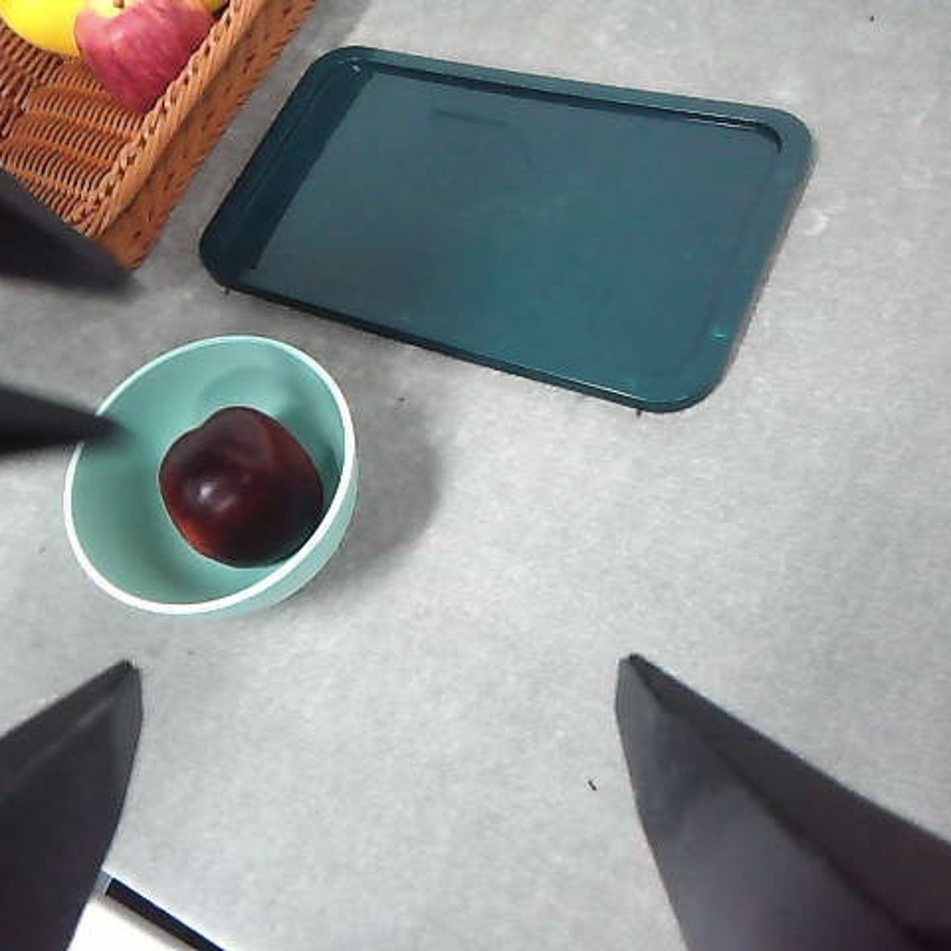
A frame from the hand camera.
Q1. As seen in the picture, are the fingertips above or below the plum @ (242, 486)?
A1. The fingertips appear below the plum @ (242, 486) in the picture.

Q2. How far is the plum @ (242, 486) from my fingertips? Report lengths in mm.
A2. Around 216 mm to the plum @ (242, 486).

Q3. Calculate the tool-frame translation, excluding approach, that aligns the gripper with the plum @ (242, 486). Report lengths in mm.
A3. In gripper coordinates, pointing the fingers straight at the plum @ (242, 486) calls for a shift of 51 mm left and 53 mm down.

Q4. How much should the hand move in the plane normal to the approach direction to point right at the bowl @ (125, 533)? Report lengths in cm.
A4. It's 10.1 cm left and 7.9 cm down in the gripper's frame.

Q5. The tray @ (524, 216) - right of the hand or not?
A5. Yes.

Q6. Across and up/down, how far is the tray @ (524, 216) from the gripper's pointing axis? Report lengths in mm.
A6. Aligning the claw with the tray @ (524, 216) in the end effector's frame takes 69 mm right and 32 mm up.

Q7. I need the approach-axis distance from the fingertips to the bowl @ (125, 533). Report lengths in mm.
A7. Around 218 mm to go.

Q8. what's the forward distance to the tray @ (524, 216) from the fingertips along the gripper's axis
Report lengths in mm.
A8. 336 mm or so.

